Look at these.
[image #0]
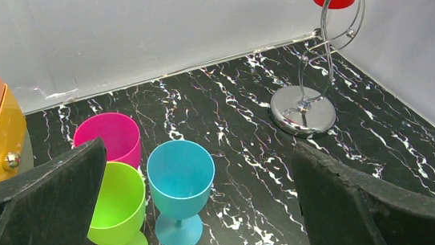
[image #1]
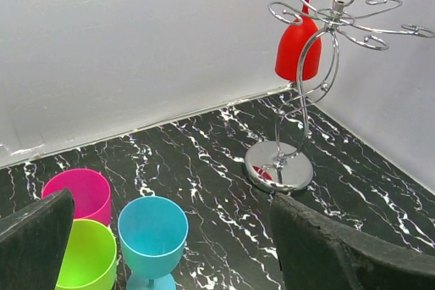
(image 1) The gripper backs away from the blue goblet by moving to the right.
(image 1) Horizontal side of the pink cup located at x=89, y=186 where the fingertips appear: right
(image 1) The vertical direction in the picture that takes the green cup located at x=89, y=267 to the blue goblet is up.
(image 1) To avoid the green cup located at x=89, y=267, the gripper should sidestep right.
